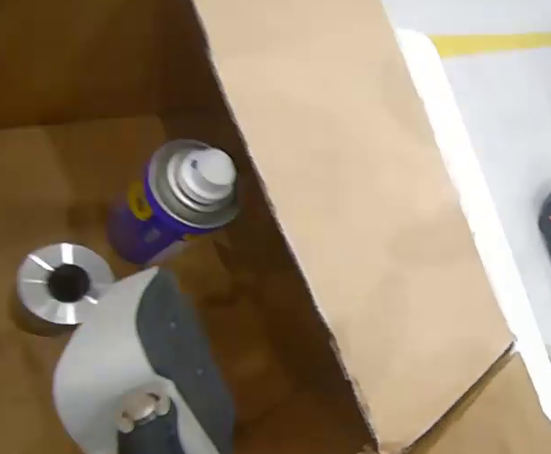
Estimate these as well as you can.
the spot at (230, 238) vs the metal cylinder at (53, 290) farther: the spot at (230, 238)
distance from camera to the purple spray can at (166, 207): 8.6 inches
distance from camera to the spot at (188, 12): 9.1 inches
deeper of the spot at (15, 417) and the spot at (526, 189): the spot at (526, 189)
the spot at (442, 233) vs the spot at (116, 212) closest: the spot at (442, 233)
